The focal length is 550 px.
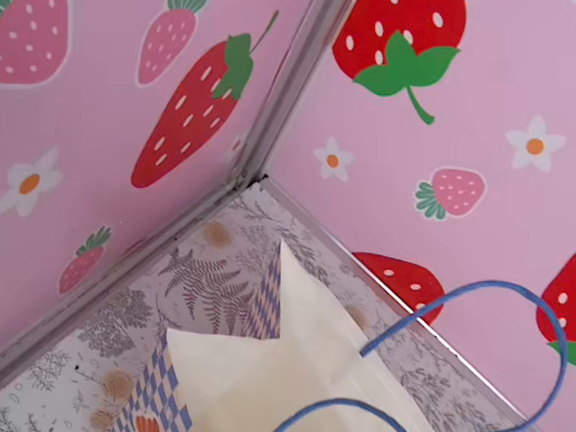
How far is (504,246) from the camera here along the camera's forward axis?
27.41 inches

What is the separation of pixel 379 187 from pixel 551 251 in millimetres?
233

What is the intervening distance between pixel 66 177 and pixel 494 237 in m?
0.51

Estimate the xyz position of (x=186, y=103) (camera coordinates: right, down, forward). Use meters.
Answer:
(-0.102, -0.101, 0.572)

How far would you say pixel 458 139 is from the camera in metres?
0.68

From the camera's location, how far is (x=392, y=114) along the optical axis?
27.97 inches

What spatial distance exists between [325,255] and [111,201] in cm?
31.5

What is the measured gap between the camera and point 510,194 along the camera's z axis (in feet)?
2.18

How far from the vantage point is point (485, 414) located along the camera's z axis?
28.14 inches

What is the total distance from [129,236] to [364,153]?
32.3cm

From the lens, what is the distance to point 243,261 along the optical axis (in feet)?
2.34

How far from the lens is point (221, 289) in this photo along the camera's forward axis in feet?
2.21

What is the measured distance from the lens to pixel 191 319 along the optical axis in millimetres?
633

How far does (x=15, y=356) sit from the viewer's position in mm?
553

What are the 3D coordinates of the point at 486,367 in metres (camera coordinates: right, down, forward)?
(0.291, 0.212, 0.785)

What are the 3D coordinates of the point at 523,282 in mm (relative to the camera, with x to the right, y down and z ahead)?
(303, 85, 700)

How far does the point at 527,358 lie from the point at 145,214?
21.33 inches
